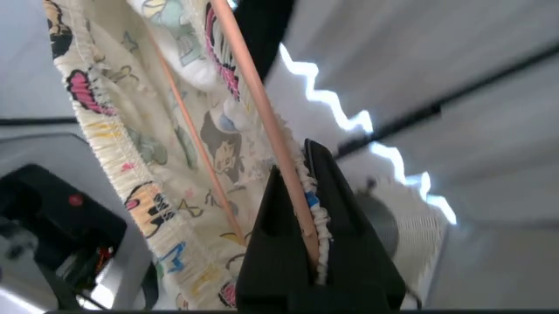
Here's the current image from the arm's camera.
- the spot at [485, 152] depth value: 110 cm
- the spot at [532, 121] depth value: 93 cm
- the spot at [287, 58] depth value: 137 cm
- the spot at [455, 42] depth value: 89 cm
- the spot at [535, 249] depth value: 120 cm
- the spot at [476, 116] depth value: 103 cm
